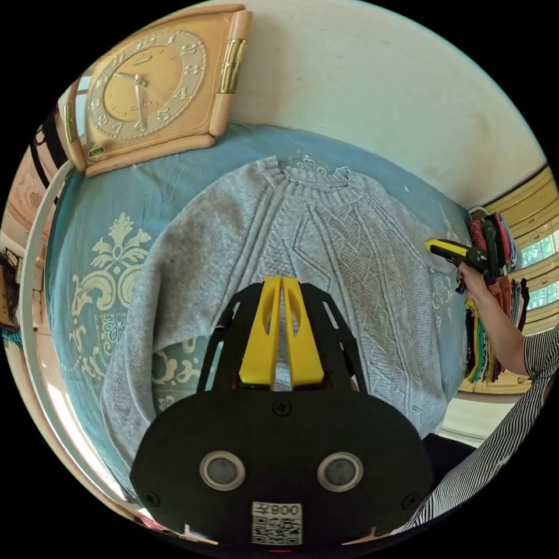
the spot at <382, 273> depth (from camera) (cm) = 26.5
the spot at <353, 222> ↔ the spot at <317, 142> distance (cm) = 25.4
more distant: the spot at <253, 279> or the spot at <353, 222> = spot at <353, 222>
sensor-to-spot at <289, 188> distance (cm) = 25.1
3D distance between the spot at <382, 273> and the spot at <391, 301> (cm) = 5.5
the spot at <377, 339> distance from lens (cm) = 23.8
